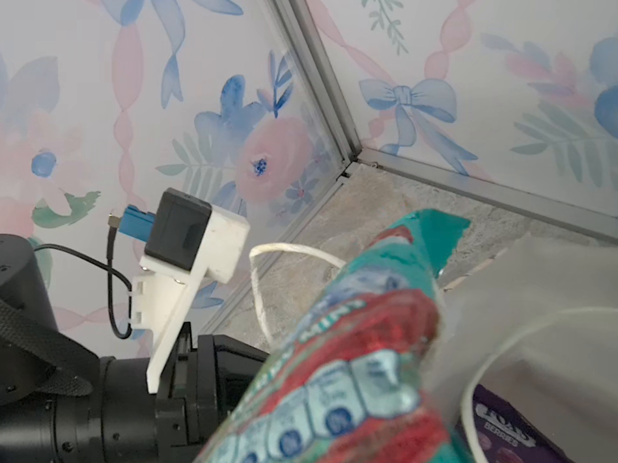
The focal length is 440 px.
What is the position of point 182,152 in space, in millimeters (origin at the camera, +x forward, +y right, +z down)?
(587, -175, -102)

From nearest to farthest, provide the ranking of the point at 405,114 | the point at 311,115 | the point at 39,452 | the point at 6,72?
the point at 39,452 < the point at 6,72 < the point at 405,114 < the point at 311,115

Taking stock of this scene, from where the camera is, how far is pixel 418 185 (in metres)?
0.663

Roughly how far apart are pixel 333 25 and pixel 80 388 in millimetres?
548

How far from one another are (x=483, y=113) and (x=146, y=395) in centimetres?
49.6

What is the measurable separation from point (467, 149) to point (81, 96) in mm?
480

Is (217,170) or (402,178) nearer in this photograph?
(217,170)

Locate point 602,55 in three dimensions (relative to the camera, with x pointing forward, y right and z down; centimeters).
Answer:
(45.5, 23.0, -13.4)

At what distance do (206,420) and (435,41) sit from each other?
478 millimetres

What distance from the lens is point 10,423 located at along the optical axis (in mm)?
187

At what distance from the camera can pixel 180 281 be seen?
0.682 feet

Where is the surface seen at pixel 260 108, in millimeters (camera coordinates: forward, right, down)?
(656, -77, -166)

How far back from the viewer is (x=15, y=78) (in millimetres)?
409

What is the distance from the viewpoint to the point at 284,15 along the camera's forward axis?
0.616 m

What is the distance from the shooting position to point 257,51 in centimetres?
62.2

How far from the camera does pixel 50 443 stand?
19.1 cm

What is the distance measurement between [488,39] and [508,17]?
30 mm

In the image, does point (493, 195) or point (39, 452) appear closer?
point (39, 452)

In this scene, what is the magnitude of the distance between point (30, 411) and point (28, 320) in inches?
2.22

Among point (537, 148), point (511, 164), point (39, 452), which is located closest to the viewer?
point (39, 452)

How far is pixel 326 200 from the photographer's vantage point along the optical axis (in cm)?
73.2

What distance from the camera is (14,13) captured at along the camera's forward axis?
15.60 inches

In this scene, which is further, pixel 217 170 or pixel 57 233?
pixel 217 170
